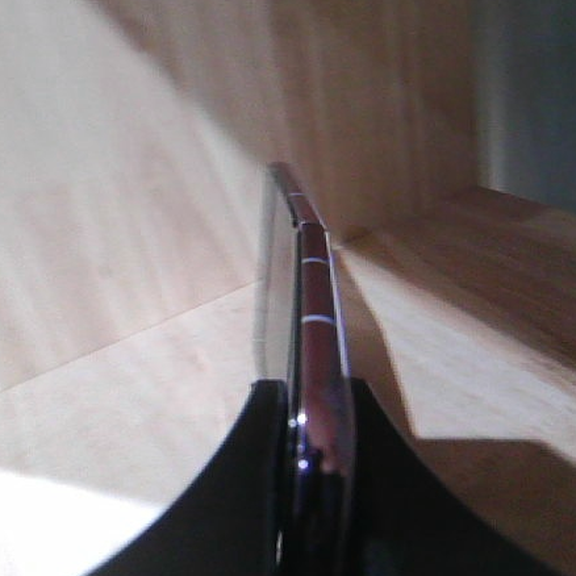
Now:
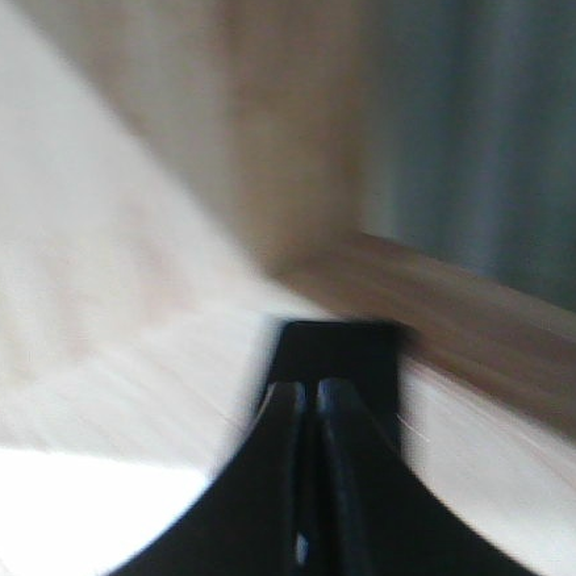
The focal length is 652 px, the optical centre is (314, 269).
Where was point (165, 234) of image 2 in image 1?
[196, 187]
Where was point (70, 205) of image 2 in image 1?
[60, 149]
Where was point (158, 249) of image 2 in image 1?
[189, 206]
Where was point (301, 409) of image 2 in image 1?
on the gripper
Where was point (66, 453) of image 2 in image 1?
[47, 475]
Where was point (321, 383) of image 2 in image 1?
on the gripper
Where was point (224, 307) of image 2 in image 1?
hidden
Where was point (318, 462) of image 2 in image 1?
on the gripper
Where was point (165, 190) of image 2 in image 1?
[192, 128]
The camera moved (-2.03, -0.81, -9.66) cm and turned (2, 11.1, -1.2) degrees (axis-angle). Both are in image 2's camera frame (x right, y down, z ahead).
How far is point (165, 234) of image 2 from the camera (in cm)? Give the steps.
Same point in image 1: (196, 187)
Lens distortion: small
Corrected for the turn = (196, 187) rotated by (-2, -11.1, 1.2) degrees = (61, 202)
Shift in x = 61 - 165 = -104 px
Pixels from centre = 61 - 314 = -253 px
Depth = (focal length × move right - pixels from centre × move ahead) / shift = (652 × (-2.03) - (-253) × (-9.66)) / (-104) = (-1323.56 - 2443.98) / (-104) = -3767.54 / (-104) = 36.2 cm
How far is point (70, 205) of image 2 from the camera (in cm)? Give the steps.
Same point in image 1: (60, 149)
Lens distortion: small
Corrected for the turn = (60, 149) rotated by (-2, -11.1, 1.2) degrees = (-95, 154)
Shift in x = -95 - 70 = -165 px
Pixels from centre = -95 - 314 = -409 px
Depth = (focal length × move right - pixels from centre × move ahead) / shift = (652 × (-2.03) - (-409) × (-9.66)) / (-165) = (-1323.56 - 3950.94) / (-165) = -5274.5 / (-165) = 32.0 cm
